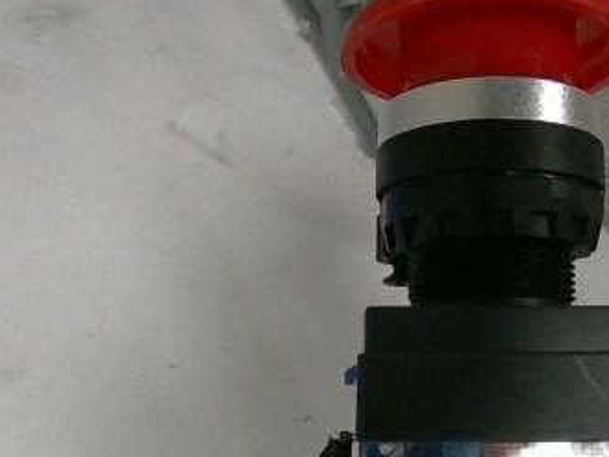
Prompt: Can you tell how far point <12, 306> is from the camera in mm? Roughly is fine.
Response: 317

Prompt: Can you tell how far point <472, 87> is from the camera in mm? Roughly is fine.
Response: 81

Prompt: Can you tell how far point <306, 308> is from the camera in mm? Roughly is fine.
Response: 314

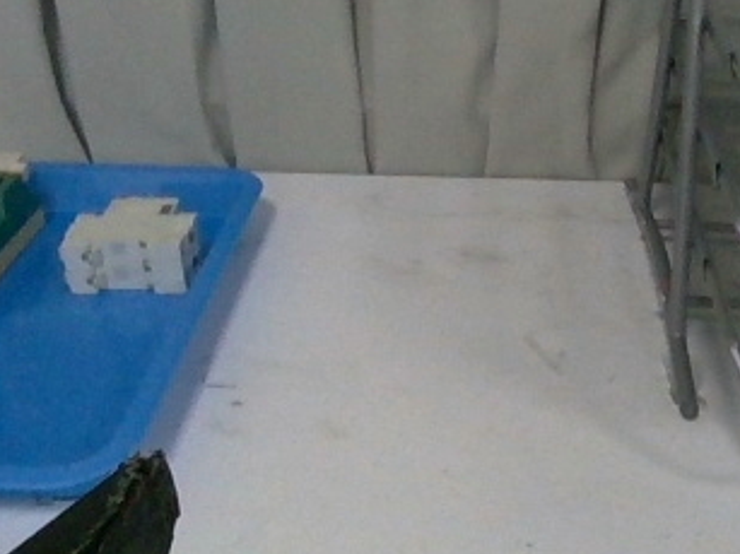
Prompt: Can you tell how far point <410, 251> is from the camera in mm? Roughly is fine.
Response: 656

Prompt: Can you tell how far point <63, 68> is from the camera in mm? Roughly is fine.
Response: 722

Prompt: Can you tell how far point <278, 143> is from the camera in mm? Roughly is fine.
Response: 739

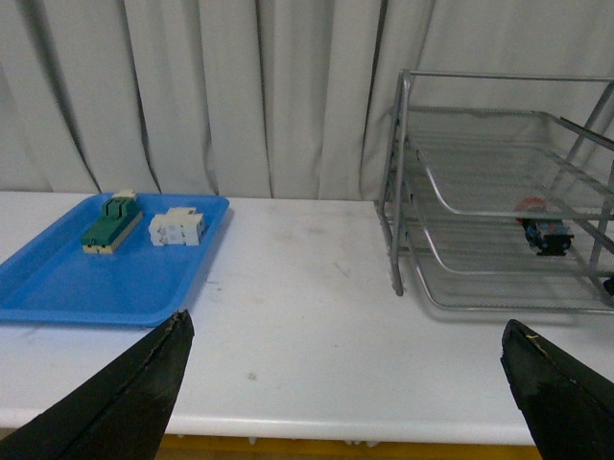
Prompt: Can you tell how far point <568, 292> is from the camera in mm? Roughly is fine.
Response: 520

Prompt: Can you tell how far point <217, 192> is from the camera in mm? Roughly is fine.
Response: 748

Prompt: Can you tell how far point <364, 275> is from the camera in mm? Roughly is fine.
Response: 548

